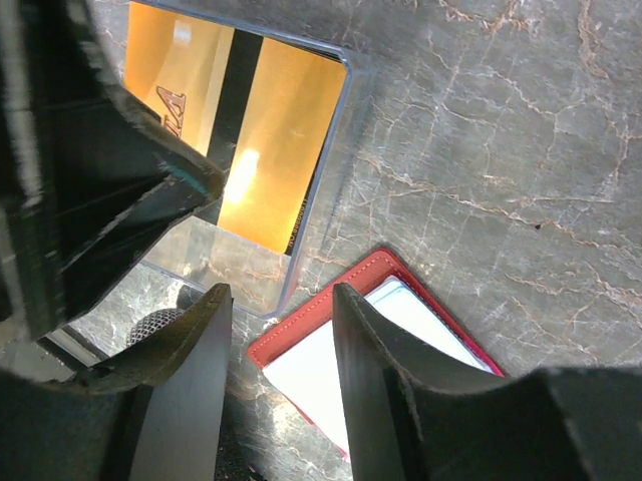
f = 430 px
I need the actual distance from point [365, 52] to point [380, 112], not the on-screen one.
1.0 inches.

am i right that point [252, 431] is further from camera than point [359, 145]
A: Yes
B: No
A

What's the distance to point [380, 112] from the camera position?
A: 11.8 inches
B: 4.4 inches
C: 7.2 inches
D: 2.7 inches
C

I want to know how far point [358, 411] is from the camera.
A: 2.2 inches
B: 1.3 inches
C: 3.7 inches
D: 6.3 inches
C

What's the range from the camera to point [365, 52]?
A: 6.9 inches
B: 10.7 inches
A

Give the depth of point [284, 289] relative to the camera.
A: 14.2 inches
B: 5.5 inches
C: 8.9 inches
D: 22.7 inches
C

Let me know the depth of point [217, 229].
A: 8.8 inches
B: 15.4 inches
A

